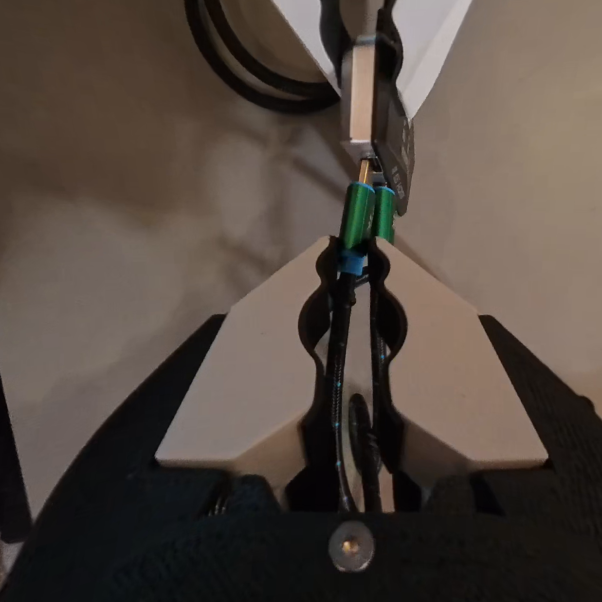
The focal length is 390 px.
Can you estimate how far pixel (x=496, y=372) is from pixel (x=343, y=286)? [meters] 0.076 meters
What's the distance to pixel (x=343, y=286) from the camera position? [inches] 5.7 inches
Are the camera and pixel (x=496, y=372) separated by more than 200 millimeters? No
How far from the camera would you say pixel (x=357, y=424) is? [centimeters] 23.9 centimeters
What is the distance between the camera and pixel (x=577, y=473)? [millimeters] 58 millimeters
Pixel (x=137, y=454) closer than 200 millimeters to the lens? Yes
